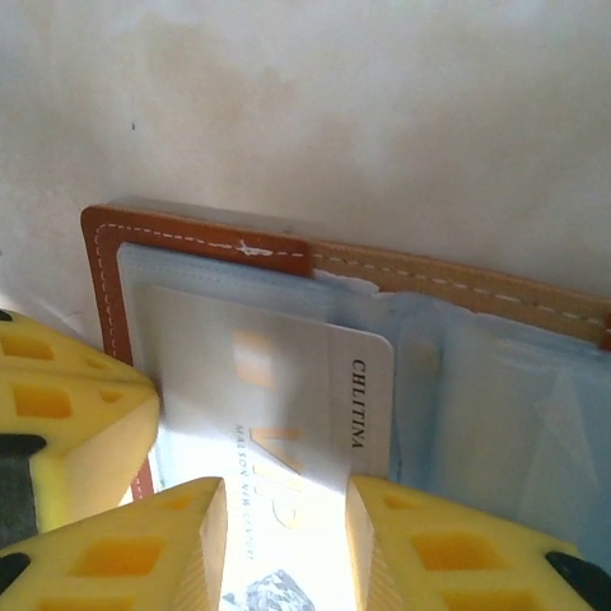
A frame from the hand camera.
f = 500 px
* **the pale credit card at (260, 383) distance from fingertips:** 2.2 cm
